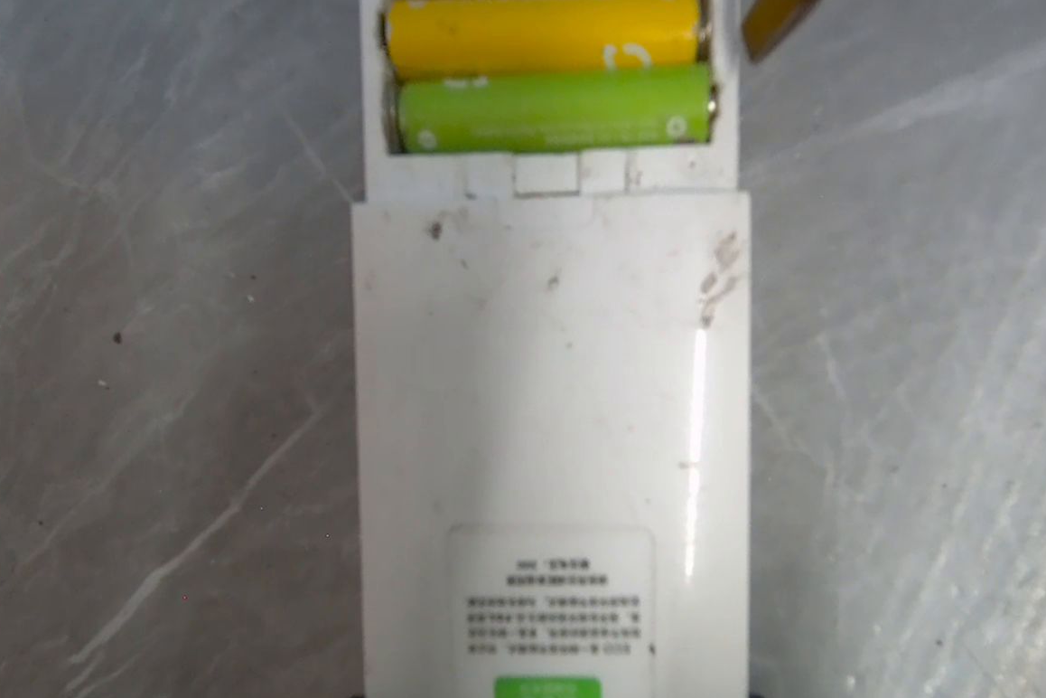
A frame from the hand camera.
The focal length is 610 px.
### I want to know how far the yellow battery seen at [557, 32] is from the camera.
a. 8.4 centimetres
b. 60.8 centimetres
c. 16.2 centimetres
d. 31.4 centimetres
a

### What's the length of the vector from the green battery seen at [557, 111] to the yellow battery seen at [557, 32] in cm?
1.0 centimetres

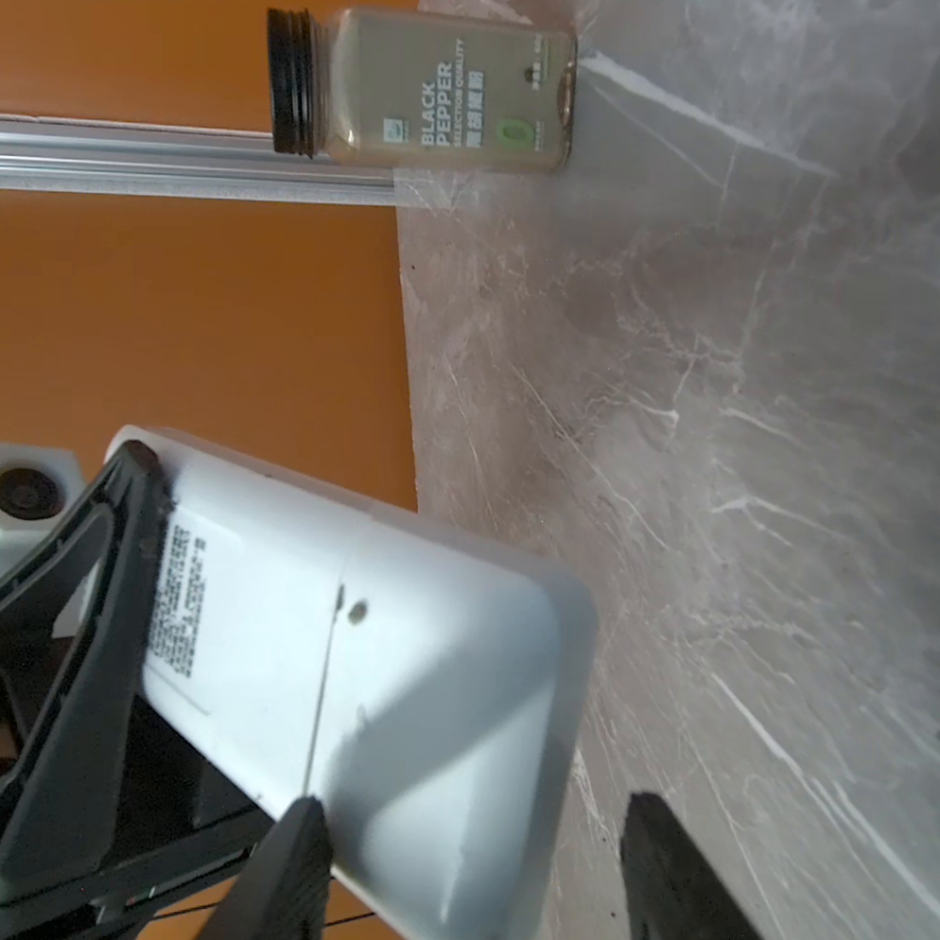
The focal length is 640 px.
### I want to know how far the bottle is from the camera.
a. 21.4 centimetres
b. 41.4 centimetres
a

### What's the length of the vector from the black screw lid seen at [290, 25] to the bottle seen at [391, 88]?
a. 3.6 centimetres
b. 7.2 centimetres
a

